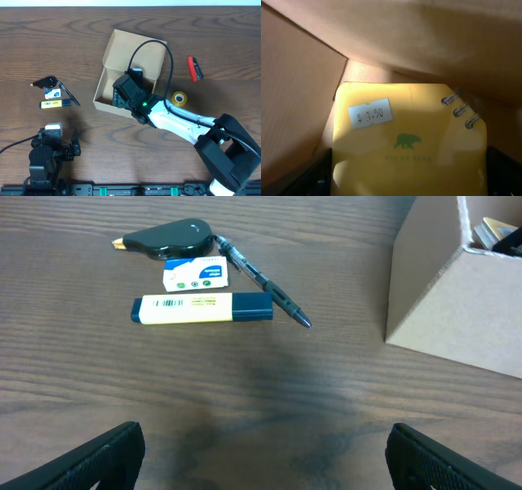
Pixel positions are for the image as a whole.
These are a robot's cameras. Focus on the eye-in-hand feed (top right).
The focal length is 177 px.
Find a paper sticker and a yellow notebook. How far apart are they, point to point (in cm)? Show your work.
Paper sticker: pixel (370, 114), depth ≈ 8.8 cm
Yellow notebook: pixel (408, 125), depth ≈ 8.7 cm
Difference in the image plane ≈ 1.9 cm
Depth difference = 8.8 − 8.7 = 0.1 cm
Straight-line distance = √(difference in the image plane² + depth difference²) = √(1.9² + 0.1²) = 1.9 cm
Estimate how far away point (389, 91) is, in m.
0.09
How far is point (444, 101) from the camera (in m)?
0.09
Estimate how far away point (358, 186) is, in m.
0.08
